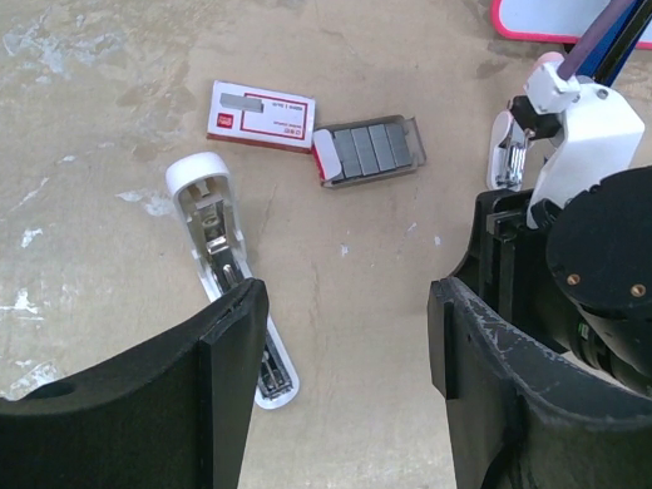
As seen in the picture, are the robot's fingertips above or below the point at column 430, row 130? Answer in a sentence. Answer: In the picture, the robot's fingertips are below the point at column 430, row 130.
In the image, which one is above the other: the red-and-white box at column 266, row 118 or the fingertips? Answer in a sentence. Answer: In the image, the red-and-white box at column 266, row 118 is above the fingertips.
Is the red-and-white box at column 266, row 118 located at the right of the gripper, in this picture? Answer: No.
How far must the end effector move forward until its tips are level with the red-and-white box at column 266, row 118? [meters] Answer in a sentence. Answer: The approach-axis offset between the TCP and the red-and-white box at column 266, row 118 is 0.200 meters.
